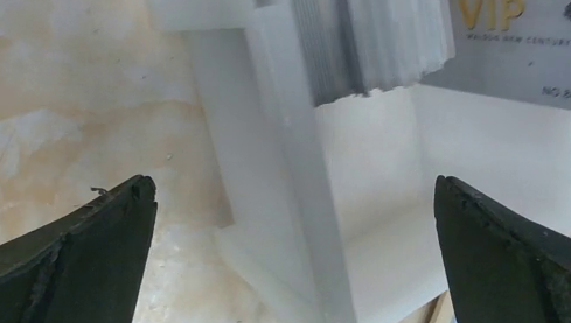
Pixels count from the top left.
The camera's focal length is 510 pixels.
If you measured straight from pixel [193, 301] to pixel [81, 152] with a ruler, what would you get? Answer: 74 millimeters.
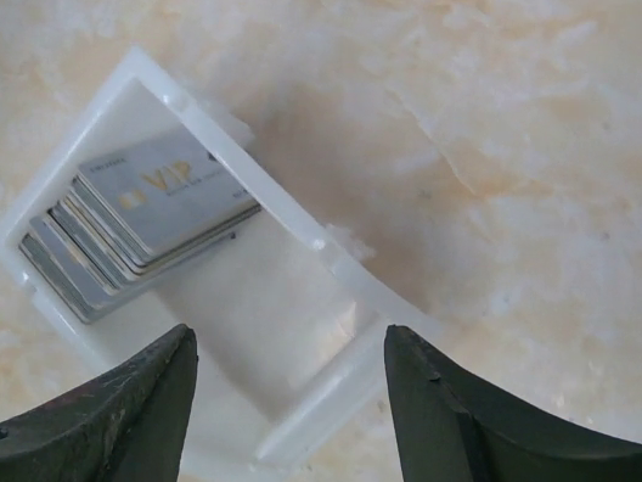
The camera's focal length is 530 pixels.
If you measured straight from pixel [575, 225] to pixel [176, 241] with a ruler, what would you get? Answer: 189 millimeters.
